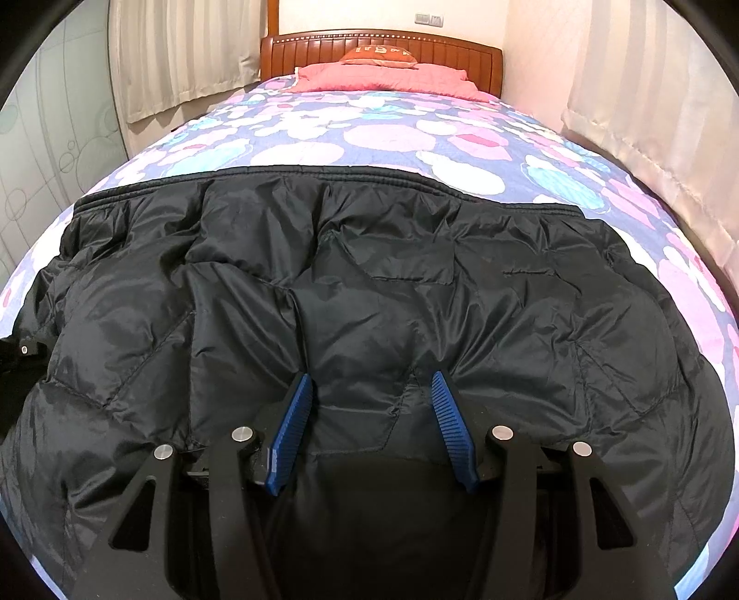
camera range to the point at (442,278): 14.9 centimetres
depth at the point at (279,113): 59.3 centimetres
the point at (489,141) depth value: 43.9 centimetres
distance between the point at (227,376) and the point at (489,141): 56.0 centimetres
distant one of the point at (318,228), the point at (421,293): the point at (318,228)
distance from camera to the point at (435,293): 14.2 centimetres
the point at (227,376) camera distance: 11.1 centimetres
